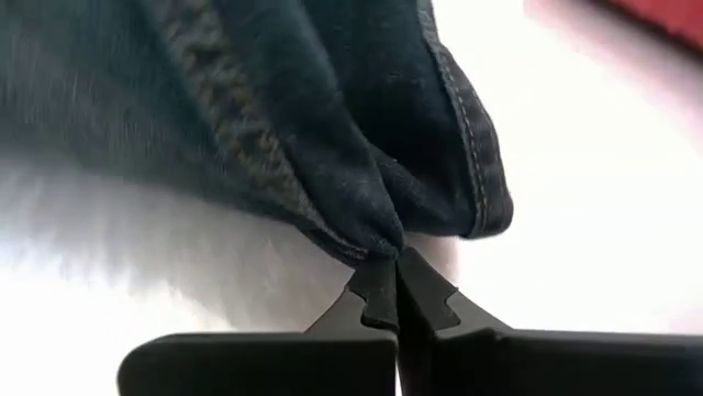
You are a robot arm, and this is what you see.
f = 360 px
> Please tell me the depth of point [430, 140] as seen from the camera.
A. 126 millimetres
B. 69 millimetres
A. 126 millimetres
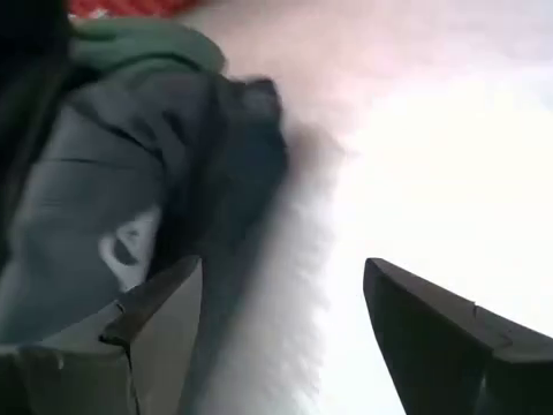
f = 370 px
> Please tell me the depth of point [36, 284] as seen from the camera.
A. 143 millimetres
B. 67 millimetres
A. 143 millimetres
